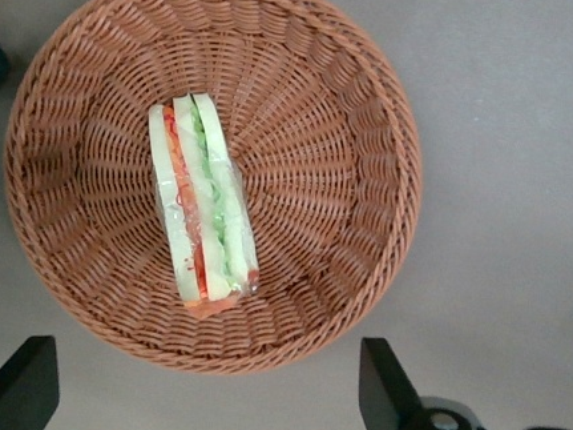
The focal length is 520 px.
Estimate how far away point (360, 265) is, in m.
0.38
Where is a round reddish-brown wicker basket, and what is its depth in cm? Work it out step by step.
Position in the image: (314, 109)
Edge pixels: (5, 170), (419, 170)
Size in the image = 419 − 5 = 414 px
Actual size ≈ 28.9 cm
Depth = focal length × actual size / size in the image = 520 × 28.9 / 414 = 36.3 cm
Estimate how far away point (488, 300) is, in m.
0.43
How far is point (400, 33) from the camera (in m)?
0.38
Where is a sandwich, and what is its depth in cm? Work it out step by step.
Position in the image: (204, 212)
Edge pixels: (162, 213), (242, 196)
Size in the image = √((242 − 162)² + (213 − 196)²) = 82 px
Actual size ≈ 5.2 cm
Depth = focal length × actual size / size in the image = 520 × 5.2 / 82 = 33.0 cm
